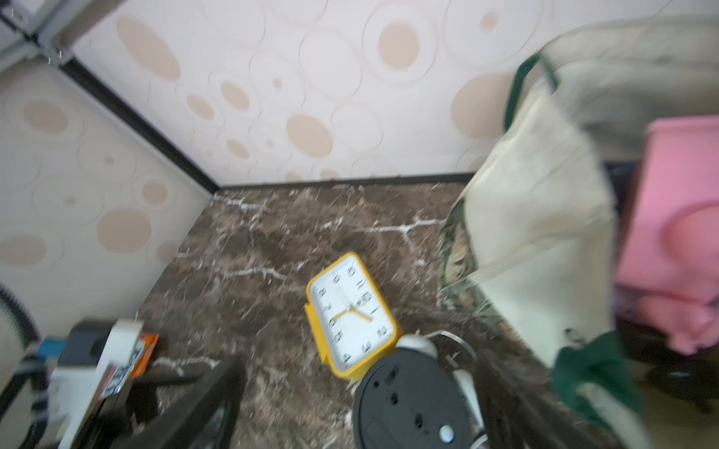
To touch the green strap handle, the robot must shift its gripper 19.8 cm right, 9.1 cm up and 30.0 cm forward.
